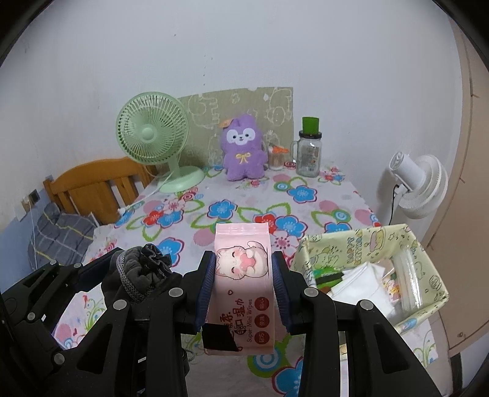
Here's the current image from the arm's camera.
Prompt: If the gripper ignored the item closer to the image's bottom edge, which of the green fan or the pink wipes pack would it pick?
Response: The green fan.

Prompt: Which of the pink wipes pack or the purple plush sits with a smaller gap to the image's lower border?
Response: The pink wipes pack.

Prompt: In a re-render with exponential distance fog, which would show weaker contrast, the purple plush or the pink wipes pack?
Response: The purple plush.

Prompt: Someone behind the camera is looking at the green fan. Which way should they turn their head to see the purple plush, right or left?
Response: Right.

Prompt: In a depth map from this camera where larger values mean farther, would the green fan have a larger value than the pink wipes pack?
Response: Yes.

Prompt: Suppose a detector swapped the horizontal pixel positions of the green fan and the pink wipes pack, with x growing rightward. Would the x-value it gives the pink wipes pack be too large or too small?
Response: Too small.

